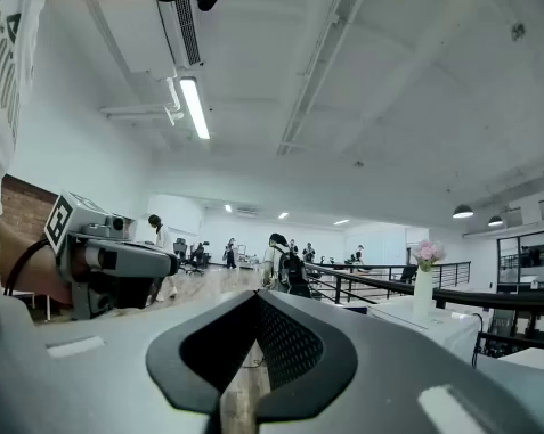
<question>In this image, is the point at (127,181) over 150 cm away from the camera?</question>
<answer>Yep.</answer>
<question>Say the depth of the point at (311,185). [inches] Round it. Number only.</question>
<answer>157</answer>
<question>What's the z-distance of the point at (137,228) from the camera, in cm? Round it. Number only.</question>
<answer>302</answer>
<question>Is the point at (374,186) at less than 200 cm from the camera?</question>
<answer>Nope.</answer>
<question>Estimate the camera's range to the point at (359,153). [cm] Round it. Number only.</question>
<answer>369</answer>
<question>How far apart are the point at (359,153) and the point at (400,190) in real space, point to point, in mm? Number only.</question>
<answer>1971</answer>
